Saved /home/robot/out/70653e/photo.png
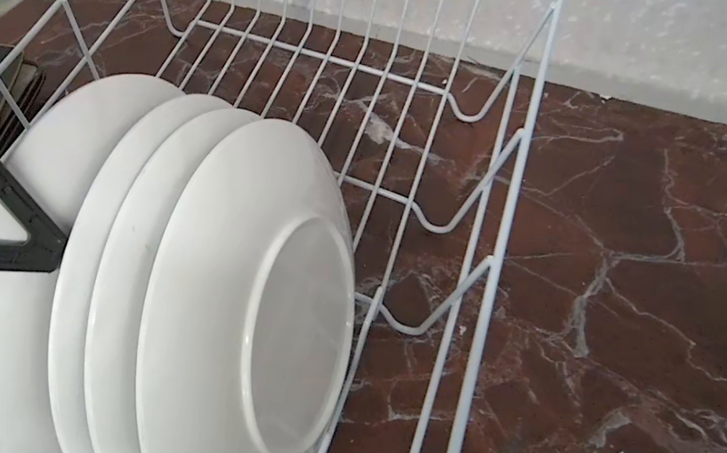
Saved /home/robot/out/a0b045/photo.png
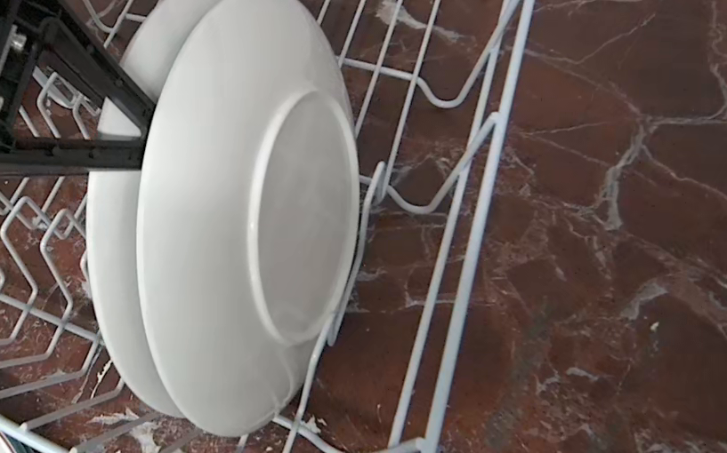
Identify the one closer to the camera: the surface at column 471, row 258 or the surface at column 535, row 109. The surface at column 471, row 258
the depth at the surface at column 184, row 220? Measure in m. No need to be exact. Around 0.22 metres
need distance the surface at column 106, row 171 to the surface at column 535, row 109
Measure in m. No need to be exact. Around 0.32 metres
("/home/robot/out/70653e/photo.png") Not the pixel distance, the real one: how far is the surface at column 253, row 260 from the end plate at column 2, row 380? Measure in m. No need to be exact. Around 0.11 metres
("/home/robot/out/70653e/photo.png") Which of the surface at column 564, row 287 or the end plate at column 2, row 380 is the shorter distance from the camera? The end plate at column 2, row 380
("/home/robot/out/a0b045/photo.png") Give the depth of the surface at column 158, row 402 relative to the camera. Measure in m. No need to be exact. Around 0.25 metres
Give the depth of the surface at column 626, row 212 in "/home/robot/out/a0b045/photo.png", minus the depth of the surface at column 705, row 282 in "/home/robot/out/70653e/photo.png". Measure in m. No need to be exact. -0.07 metres
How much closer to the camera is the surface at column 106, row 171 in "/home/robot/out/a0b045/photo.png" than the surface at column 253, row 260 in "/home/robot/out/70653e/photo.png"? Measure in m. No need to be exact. 0.06 metres
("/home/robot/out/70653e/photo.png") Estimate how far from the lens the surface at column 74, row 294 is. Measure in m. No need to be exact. Around 0.22 metres
